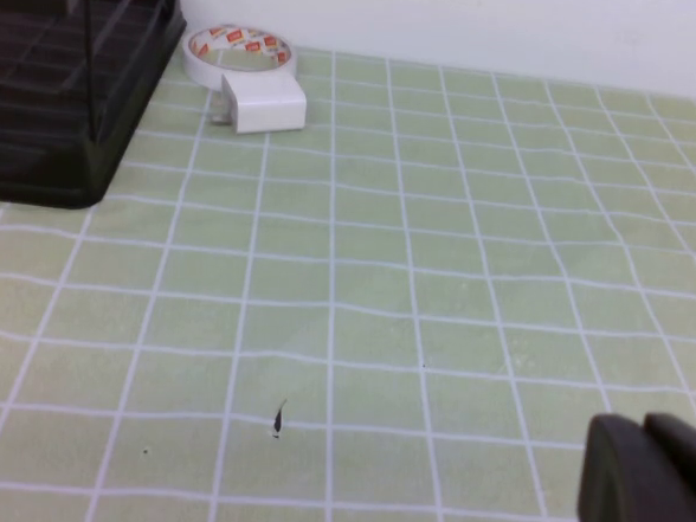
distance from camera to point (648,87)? Point (648,87) sits about 67.9 cm away.
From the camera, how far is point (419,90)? Roughly 61.4 cm from the viewpoint.
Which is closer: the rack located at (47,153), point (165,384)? It looks like point (165,384) is nearer.
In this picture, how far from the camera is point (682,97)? 67.7 cm.
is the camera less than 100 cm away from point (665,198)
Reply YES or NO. YES
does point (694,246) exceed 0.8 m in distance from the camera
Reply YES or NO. NO
